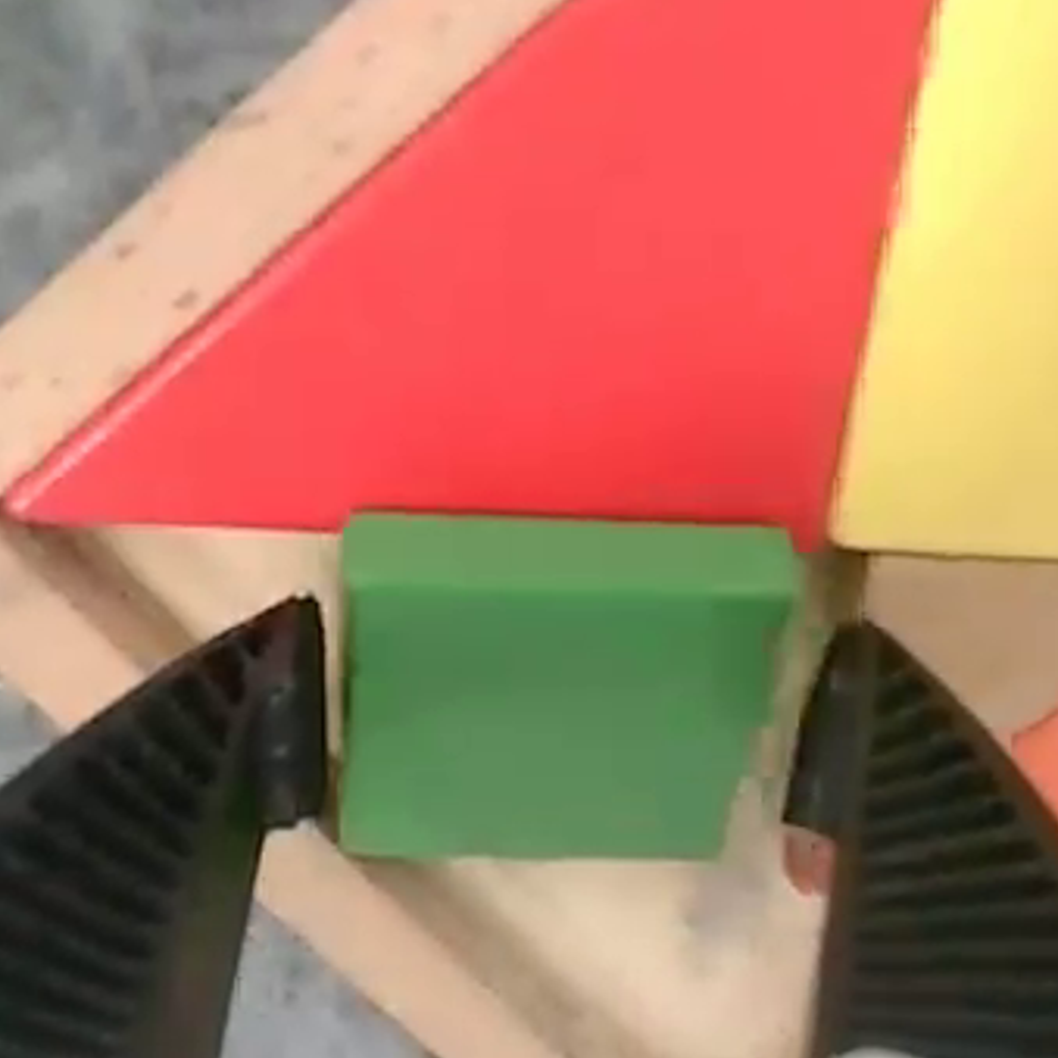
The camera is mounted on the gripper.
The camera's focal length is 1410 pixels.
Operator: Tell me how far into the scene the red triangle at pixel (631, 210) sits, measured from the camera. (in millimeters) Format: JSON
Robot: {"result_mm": 108}
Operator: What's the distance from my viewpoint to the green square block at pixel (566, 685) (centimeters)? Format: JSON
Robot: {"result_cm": 11.8}
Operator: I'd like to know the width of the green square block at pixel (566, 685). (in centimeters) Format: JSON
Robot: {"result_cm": 3.6}
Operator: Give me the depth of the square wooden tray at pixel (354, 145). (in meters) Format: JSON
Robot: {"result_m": 0.108}
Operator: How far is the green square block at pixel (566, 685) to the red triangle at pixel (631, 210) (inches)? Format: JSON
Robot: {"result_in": 1.6}
